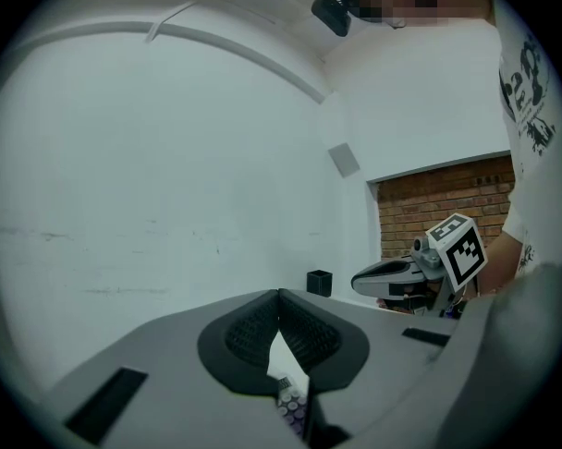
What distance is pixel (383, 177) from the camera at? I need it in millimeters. Depth: 841 millimeters.
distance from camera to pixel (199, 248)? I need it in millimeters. It's about 423 millimeters away.
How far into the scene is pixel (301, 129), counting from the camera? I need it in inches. 31.3 inches, roughly.
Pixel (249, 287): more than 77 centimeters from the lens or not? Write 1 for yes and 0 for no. 0
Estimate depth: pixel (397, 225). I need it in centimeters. It's about 89.2 centimeters away.
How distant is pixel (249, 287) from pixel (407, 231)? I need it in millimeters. roughly 1119 millimeters
